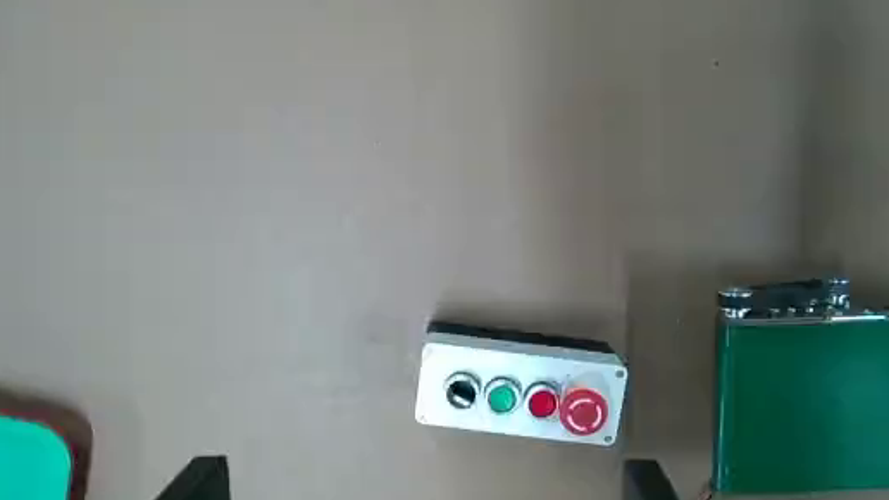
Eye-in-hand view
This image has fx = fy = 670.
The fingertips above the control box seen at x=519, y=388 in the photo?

no

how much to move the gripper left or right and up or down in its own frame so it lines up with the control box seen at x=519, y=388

1.8 in right and 4.3 in down

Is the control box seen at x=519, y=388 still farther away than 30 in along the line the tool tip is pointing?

no

